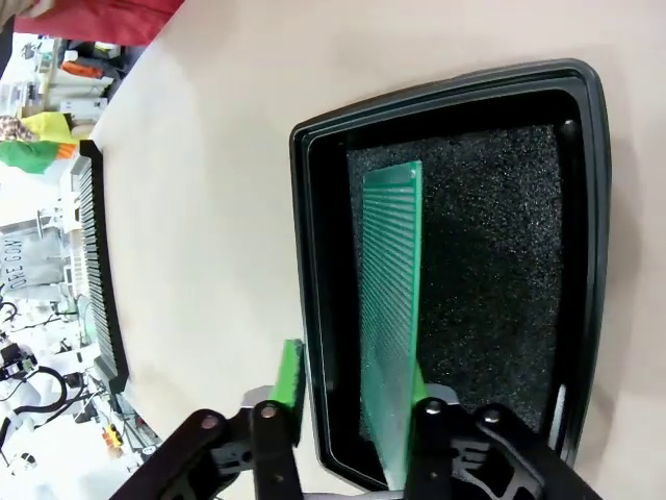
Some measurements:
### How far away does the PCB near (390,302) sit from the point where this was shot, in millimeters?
Approx. 136 millimeters

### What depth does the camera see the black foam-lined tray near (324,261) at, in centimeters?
Approx. 18.3 centimeters

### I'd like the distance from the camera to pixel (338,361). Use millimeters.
Approx. 190 millimeters

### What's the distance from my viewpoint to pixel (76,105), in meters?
Approx. 3.719 meters

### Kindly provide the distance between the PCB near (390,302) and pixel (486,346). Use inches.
Approx. 1.9 inches

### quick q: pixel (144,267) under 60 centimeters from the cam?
Yes

